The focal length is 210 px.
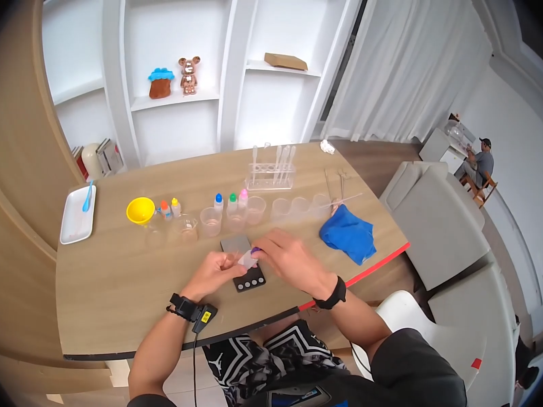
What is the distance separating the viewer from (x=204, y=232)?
0.509 m

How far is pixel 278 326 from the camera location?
0.572m

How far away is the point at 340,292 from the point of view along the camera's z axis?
333mm

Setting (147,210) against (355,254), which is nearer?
(147,210)

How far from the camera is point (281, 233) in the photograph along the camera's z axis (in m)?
0.360

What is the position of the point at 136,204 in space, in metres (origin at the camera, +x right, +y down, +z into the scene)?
(-0.280, 0.002, 0.371)

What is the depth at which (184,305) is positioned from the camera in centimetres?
34.1

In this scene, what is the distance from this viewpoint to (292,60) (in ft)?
4.126

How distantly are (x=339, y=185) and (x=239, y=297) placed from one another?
0.535 m

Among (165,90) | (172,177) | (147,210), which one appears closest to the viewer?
(147,210)

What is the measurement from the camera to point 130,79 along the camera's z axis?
99.9 centimetres

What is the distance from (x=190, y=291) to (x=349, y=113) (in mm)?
2120

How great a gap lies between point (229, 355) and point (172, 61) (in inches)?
64.82

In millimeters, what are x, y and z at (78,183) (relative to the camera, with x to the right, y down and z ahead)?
(-979, -111, 718)

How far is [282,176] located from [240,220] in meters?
0.207

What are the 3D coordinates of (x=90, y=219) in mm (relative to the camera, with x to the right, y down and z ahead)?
(-527, 44, 437)

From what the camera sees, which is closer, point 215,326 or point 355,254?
point 215,326

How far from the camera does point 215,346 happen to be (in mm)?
478

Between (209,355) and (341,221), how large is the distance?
57.3cm

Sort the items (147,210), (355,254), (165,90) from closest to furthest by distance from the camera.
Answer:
1. (147,210)
2. (355,254)
3. (165,90)

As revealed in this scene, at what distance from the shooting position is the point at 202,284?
0.366 metres

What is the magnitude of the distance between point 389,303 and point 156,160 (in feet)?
6.316
